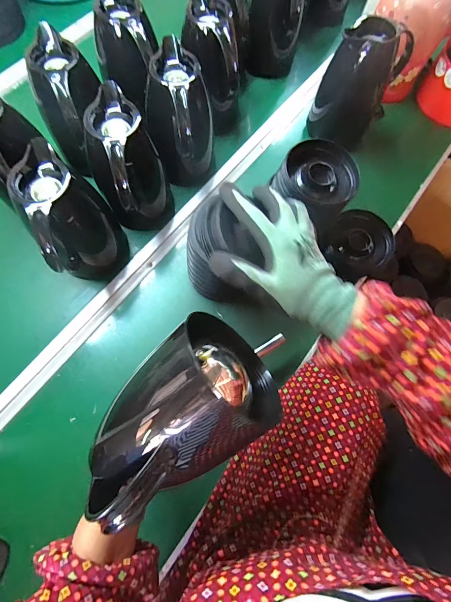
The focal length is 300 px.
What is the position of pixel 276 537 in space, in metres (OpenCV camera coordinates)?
(0.061, 0.280, 0.357)

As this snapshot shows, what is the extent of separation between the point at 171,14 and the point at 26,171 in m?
0.54

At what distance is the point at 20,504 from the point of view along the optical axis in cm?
45.0

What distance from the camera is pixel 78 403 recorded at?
0.50 m

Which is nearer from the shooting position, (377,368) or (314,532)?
(377,368)

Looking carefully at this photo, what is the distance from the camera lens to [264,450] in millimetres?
432

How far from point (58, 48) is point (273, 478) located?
72.3 centimetres

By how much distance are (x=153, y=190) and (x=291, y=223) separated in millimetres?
311

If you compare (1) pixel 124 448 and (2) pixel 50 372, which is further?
(2) pixel 50 372

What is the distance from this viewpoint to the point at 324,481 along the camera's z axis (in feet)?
1.21

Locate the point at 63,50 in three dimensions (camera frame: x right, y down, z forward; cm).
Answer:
(-26.0, -40.2, 48.4)

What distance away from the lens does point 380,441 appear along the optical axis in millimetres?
437

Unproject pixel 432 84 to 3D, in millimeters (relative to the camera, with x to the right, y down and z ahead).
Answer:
(479, -500, 694)

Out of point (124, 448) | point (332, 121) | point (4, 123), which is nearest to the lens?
point (124, 448)

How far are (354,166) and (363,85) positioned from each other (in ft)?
0.70

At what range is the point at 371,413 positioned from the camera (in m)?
0.42

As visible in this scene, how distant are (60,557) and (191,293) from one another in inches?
15.17

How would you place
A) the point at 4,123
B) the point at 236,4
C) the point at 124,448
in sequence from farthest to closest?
the point at 236,4 → the point at 4,123 → the point at 124,448

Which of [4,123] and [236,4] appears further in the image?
[236,4]

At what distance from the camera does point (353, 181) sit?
1.613 feet

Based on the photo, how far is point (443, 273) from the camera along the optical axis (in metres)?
0.91

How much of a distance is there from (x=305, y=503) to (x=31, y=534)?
39.9cm

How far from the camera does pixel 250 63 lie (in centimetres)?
73.4
